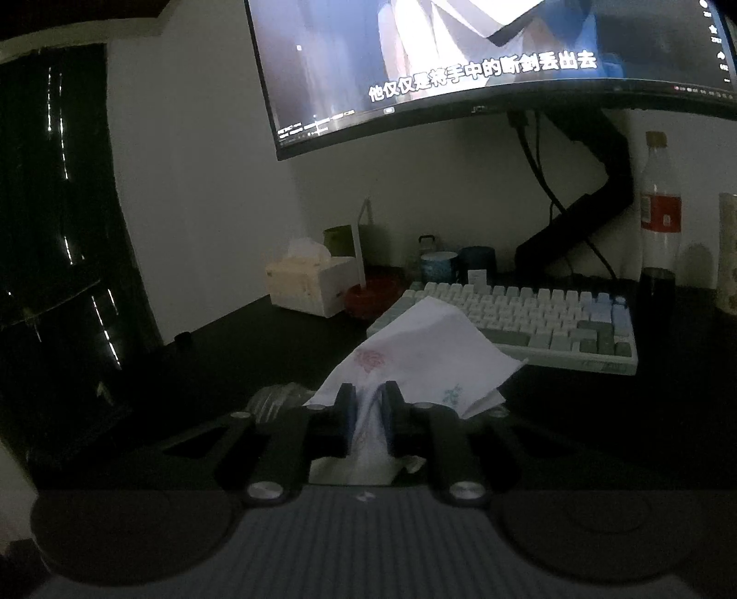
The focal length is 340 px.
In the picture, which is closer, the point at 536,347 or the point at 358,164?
the point at 536,347

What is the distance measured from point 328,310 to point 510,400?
12.20 inches

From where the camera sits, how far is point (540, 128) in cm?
45.2

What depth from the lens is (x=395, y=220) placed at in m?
0.687

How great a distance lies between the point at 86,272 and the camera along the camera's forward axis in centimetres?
91.2

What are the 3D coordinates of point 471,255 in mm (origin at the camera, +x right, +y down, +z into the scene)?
(167, -76, 508)

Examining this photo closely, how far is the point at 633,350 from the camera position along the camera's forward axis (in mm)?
260

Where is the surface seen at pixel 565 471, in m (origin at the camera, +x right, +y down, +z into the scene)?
(0.041, 0.034, 0.055)

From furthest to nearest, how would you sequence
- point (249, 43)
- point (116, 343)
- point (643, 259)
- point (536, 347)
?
point (116, 343) > point (249, 43) > point (643, 259) > point (536, 347)

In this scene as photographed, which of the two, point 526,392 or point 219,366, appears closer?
point 526,392

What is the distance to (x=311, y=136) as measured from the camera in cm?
41.8

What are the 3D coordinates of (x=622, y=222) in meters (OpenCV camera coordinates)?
(0.417, -0.131, 0.428)

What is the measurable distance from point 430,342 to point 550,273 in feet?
1.533

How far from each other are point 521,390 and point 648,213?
0.920ft

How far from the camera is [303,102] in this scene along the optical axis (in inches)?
15.76

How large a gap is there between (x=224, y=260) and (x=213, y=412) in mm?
707

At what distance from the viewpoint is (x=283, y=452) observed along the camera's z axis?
2.68 inches

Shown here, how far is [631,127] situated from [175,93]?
1.129 m

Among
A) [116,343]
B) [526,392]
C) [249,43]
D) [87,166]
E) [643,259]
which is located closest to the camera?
[526,392]

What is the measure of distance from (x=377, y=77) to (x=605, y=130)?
1.106 ft

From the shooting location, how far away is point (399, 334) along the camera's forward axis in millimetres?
156

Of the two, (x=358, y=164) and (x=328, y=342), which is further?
(x=358, y=164)

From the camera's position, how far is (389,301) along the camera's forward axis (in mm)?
484
